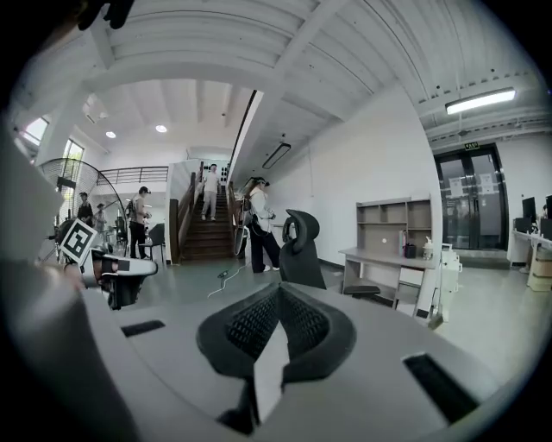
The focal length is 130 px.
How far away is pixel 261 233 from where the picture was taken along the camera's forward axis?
2.002 m

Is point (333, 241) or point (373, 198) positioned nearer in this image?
point (373, 198)

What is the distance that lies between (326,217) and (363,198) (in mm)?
743

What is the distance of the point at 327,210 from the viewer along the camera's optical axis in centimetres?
219.0

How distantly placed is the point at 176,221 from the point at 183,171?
5.313ft

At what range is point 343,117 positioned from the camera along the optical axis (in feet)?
5.321

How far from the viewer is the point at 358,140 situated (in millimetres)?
1552

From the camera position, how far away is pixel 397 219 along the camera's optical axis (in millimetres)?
1182

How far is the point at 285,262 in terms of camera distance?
1.273 feet

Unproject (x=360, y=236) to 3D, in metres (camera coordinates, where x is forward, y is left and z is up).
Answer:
(1.571, -1.077, -0.241)

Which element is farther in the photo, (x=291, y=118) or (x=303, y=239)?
(x=291, y=118)

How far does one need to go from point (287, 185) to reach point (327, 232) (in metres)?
1.749

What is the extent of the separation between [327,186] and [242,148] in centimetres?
187.7

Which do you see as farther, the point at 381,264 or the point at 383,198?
the point at 383,198

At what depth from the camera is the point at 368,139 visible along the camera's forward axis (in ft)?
4.621

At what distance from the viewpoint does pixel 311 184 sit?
2534mm

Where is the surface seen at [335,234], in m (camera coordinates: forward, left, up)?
(2.028, -0.927, -0.254)
